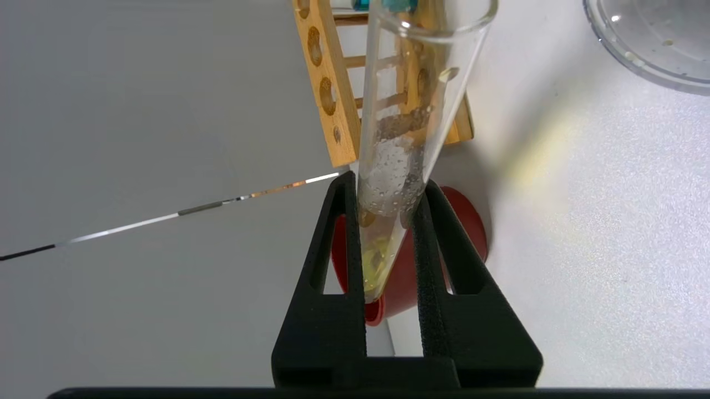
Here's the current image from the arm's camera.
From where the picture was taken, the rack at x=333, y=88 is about 21.3 cm away.
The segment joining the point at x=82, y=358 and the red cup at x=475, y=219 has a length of 38.0 cm.
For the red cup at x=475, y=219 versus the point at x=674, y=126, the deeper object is the red cup at x=475, y=219.
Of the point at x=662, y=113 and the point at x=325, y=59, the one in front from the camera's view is the point at x=662, y=113.
